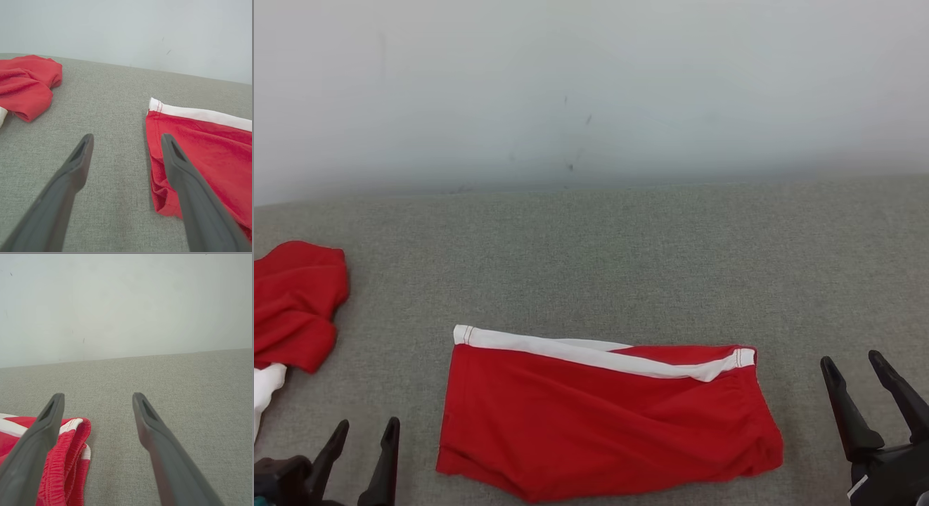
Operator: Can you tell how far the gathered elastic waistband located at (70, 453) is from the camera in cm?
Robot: Roughly 17.9cm.
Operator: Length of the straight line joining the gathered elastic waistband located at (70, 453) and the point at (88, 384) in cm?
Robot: The distance is about 17.1cm.
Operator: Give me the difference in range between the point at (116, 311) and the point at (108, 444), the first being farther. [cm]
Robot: Depth difference is 30.5cm.
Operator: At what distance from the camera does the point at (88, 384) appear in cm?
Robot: I'd say 33.4cm.
